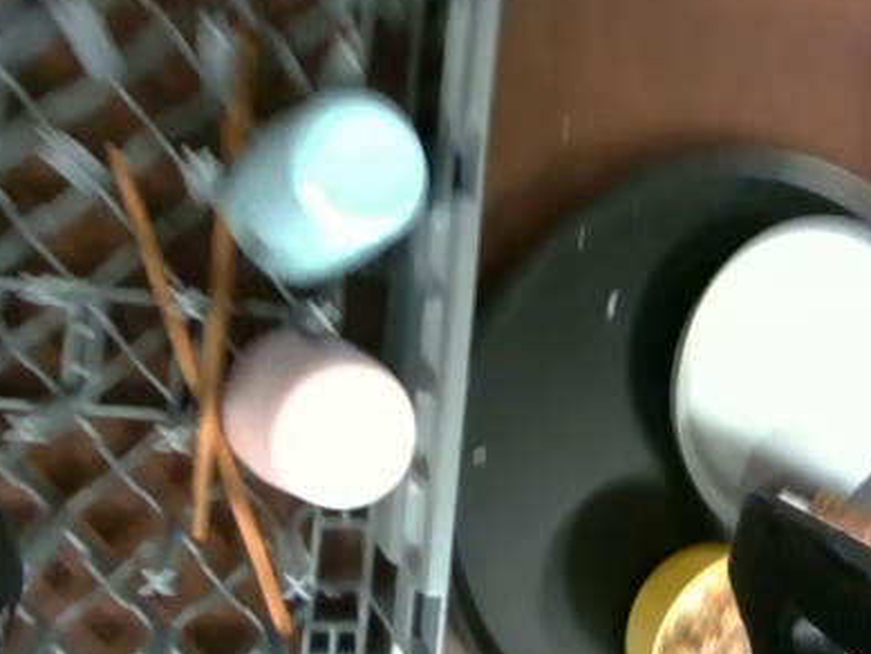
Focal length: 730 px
Input: How far ahead of your fingertips is the cup at (325,182), counting only the way the gripper faces, in mm?
Output: 191
Input: Give the lateral move that would center the gripper on the cup at (325,182). I need it in mm. Count right as positive.
Output: -20
